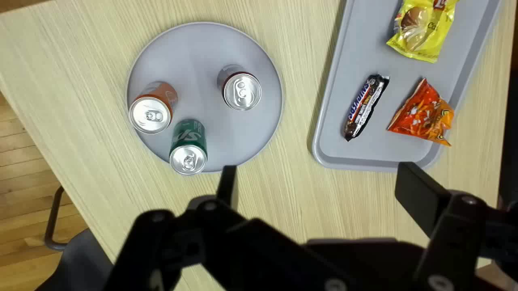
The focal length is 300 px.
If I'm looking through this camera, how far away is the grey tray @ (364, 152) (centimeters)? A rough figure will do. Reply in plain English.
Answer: From where the picture was taken, the grey tray @ (364, 152) is about 62 cm away.
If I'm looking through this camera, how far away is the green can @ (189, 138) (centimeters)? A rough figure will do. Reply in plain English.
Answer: From where the picture was taken, the green can @ (189, 138) is about 45 cm away.
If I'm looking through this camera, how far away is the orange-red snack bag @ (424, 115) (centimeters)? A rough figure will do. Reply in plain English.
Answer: From where the picture was taken, the orange-red snack bag @ (424, 115) is about 57 cm away.
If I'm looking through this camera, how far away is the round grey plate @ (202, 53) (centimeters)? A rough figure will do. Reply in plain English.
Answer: From where the picture was taken, the round grey plate @ (202, 53) is about 49 cm away.
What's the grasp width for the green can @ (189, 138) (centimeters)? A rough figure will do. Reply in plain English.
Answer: For the green can @ (189, 138), the width is 5 cm.
